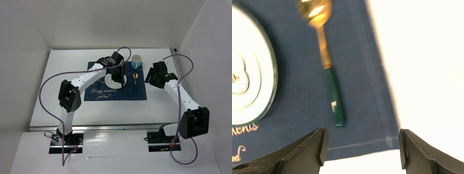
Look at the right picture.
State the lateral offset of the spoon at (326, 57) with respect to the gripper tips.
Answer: 2.1 inches left
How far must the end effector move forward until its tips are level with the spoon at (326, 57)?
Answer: 5.2 inches
